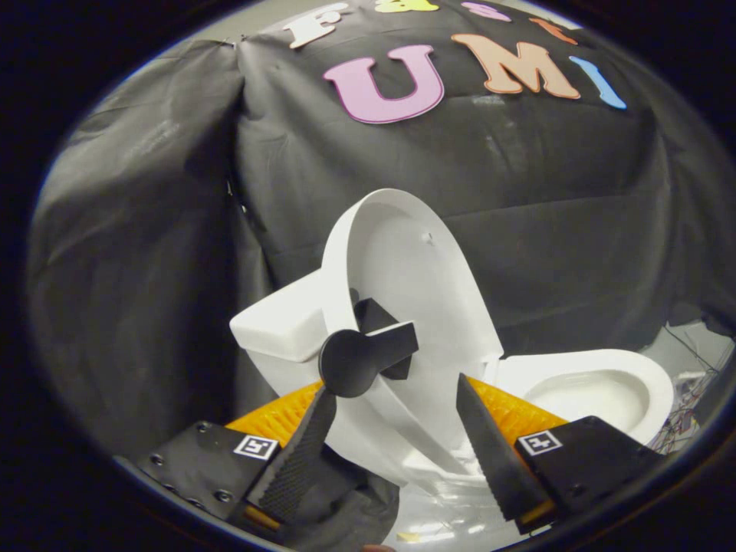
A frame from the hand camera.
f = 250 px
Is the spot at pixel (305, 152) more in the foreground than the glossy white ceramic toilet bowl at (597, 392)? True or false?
False
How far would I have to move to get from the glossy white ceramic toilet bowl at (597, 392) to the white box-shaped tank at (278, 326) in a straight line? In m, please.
0.576 m
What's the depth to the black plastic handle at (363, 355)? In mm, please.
140 mm
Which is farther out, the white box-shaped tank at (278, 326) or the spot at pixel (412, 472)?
The spot at pixel (412, 472)
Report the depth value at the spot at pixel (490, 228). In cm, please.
57.8 cm
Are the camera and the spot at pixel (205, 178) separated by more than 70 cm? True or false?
False
